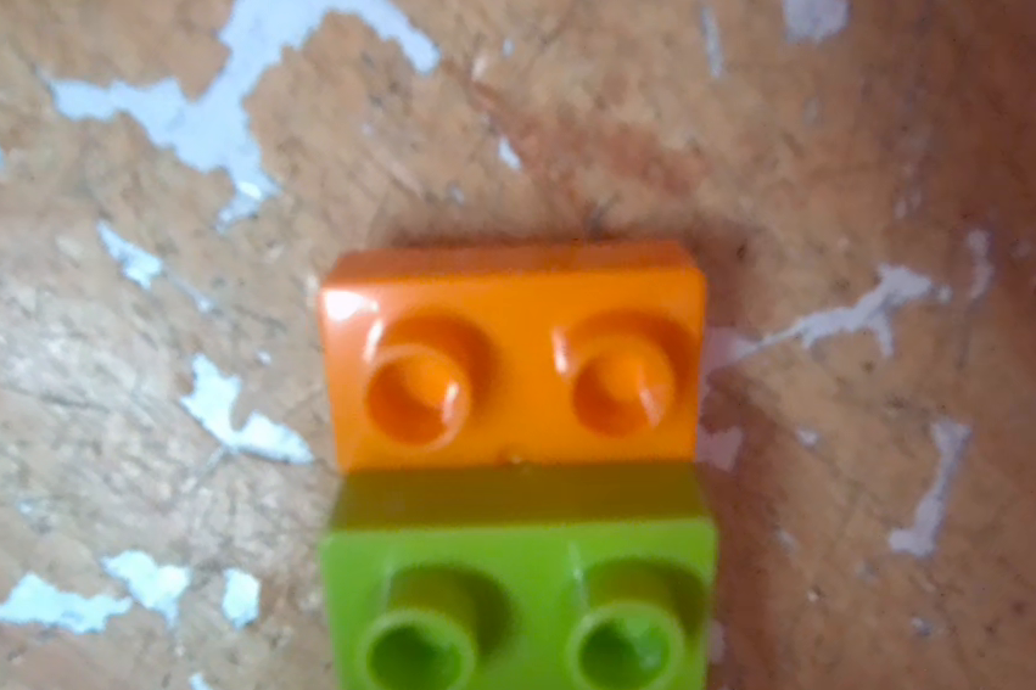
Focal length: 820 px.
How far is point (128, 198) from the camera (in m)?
0.08
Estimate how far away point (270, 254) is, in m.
0.08
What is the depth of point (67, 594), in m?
0.09
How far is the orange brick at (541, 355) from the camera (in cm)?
7.2
